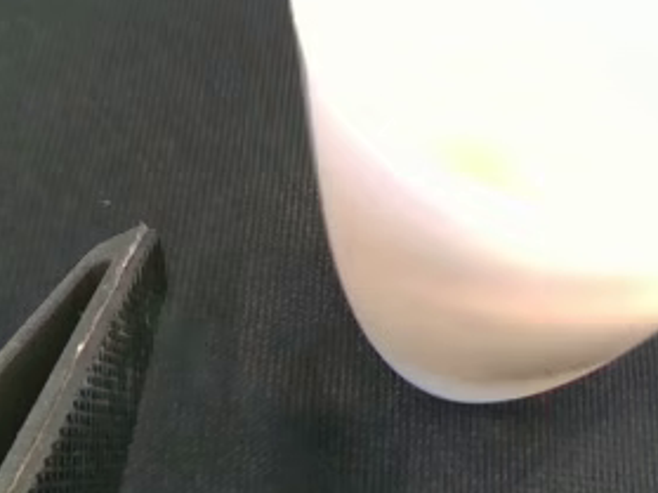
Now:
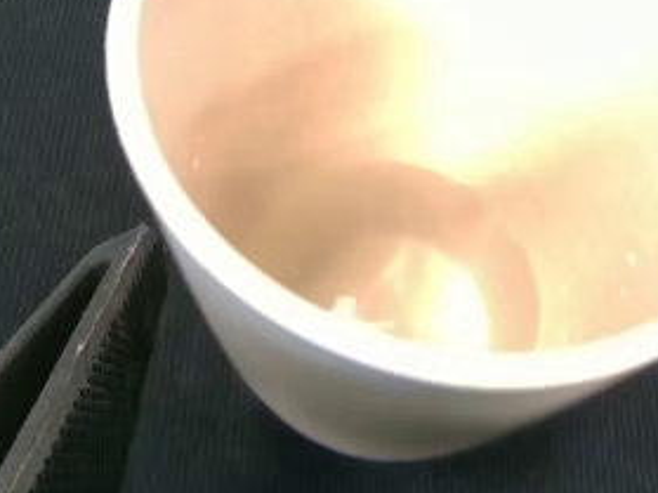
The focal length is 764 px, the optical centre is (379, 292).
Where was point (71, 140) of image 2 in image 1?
[179, 100]
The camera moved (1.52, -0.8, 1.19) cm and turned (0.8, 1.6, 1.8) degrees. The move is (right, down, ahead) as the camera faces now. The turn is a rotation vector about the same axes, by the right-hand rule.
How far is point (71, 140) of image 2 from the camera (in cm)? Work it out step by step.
Same point in image 1: (179, 100)
Lens distortion: small
Without the rotation = (179, 100) rotated by (-0.8, -1.6, -1.8) degrees = (151, 117)
Disparity in x = 151 - 71 = 80 px
Pixels from centre = 151 - 379 = -228 px
Depth = (focal length * move right - pixels from centre * move ahead) / disparity = (764 * 1.52 - (-228) * 1.19) / 80 = (1161.28 - (-271.32)) / 80 = 1432.6 / 80 = 17.9 cm
